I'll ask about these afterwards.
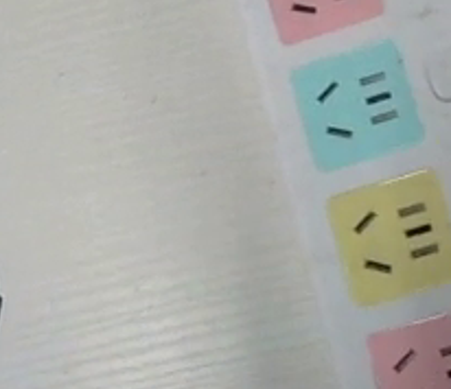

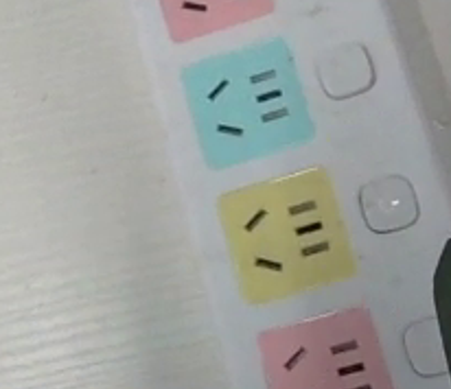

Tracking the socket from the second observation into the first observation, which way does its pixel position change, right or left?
right

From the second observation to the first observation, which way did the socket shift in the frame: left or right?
right

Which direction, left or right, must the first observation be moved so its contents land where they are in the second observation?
left

